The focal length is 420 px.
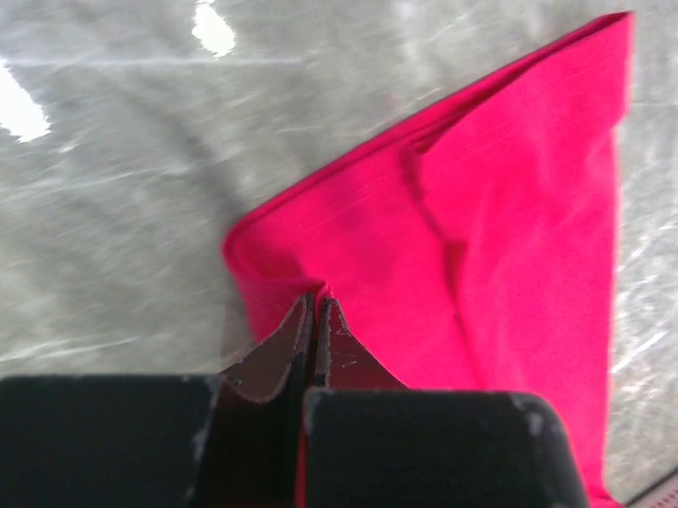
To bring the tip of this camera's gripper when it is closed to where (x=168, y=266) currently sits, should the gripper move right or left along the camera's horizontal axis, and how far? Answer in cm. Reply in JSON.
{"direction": "left", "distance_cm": 6.1}

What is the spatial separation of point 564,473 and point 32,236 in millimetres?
167

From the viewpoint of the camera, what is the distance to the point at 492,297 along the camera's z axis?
238mm

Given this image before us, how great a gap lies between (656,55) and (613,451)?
426mm

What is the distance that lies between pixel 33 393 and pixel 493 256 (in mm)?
219

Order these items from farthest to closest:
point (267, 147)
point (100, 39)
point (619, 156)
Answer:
point (619, 156), point (267, 147), point (100, 39)

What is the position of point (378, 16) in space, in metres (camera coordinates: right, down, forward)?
(0.015, -0.088, 0.151)

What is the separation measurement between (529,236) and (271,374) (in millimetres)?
194

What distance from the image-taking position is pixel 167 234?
0.159 metres

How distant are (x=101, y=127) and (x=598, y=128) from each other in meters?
0.221

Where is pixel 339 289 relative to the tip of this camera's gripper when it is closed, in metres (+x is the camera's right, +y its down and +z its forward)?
(0.007, -0.002, 0.048)

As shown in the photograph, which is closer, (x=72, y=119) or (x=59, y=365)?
(x=72, y=119)

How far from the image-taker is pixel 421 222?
197 mm

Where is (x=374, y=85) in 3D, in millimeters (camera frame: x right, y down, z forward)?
(15, -67, 162)

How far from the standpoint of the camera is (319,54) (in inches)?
5.89

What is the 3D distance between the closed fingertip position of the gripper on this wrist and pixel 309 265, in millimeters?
39

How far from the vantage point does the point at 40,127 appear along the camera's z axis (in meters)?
0.128

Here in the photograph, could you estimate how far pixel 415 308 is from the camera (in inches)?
8.70

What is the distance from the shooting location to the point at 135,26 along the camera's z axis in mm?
126

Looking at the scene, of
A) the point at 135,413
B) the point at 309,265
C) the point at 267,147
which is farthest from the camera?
the point at 309,265

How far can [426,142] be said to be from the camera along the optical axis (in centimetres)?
17.8

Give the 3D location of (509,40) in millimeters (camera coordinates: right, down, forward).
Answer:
(73, -92, 175)

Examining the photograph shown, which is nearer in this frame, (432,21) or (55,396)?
(55,396)

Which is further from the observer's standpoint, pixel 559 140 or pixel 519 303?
pixel 519 303

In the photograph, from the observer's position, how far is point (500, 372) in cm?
27.3

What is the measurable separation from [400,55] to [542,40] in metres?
0.072

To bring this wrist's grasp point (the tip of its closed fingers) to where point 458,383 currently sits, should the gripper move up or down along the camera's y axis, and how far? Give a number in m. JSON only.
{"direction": "down", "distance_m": 0.063}
